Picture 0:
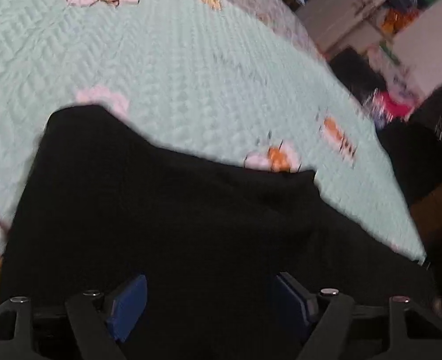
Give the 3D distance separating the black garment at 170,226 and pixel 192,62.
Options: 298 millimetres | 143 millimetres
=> 298 millimetres
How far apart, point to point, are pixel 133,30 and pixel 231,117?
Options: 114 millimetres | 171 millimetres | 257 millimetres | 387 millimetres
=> 171 millimetres
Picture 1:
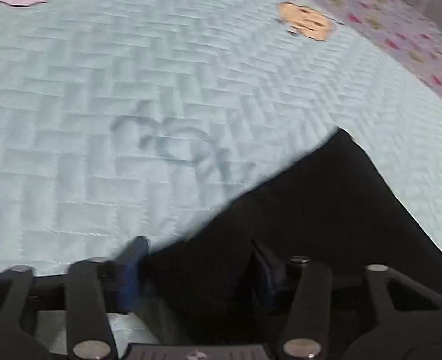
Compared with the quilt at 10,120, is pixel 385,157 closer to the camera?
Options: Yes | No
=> No
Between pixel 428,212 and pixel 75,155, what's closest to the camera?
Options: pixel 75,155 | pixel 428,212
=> pixel 75,155
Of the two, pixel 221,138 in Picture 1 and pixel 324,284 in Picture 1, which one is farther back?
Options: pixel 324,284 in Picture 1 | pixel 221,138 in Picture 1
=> pixel 221,138 in Picture 1
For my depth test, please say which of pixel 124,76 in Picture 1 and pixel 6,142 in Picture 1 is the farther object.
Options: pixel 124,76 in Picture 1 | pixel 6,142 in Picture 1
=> pixel 124,76 in Picture 1
